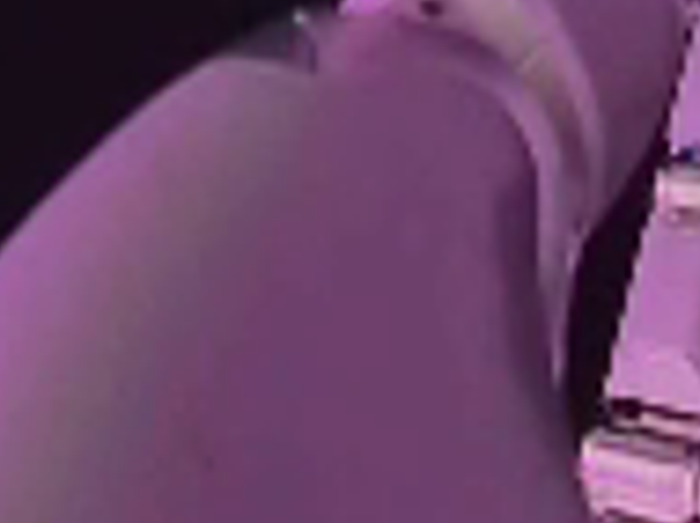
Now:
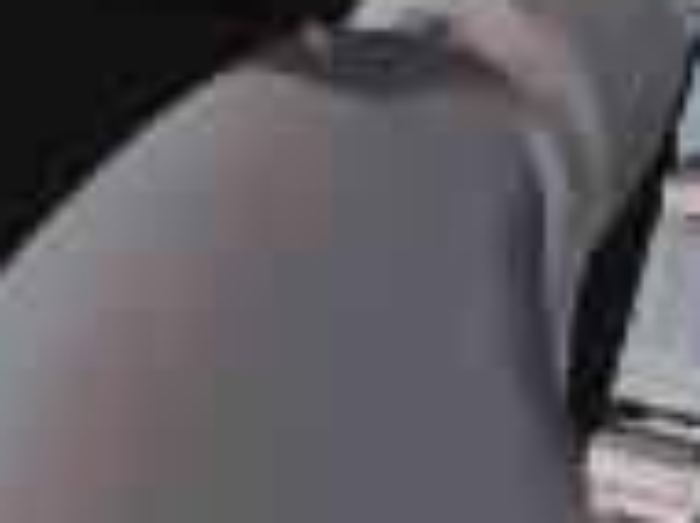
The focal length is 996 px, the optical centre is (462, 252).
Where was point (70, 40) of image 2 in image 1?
out of view
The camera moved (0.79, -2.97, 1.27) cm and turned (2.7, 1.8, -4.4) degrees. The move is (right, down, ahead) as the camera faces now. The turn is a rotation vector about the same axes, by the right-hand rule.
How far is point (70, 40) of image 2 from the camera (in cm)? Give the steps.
In image 1: out of view, so can't triangulate
Depth ≈ 70.7 cm
